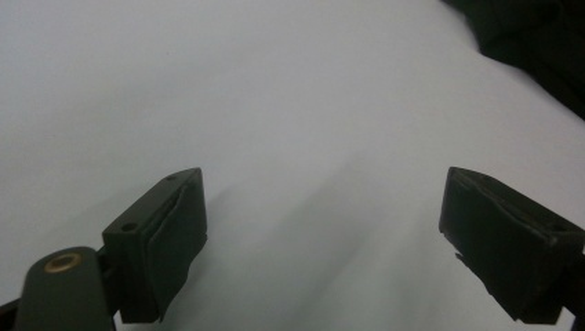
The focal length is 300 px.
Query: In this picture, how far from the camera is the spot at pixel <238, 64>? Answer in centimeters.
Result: about 14.9 cm
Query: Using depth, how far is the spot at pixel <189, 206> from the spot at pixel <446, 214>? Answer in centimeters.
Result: about 7.6 cm
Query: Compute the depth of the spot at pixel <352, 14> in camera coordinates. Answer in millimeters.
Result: about 194 mm
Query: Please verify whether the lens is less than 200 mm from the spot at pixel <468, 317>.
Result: yes
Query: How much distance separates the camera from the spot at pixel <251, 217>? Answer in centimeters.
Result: about 11.3 cm
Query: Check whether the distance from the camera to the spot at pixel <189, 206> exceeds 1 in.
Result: yes
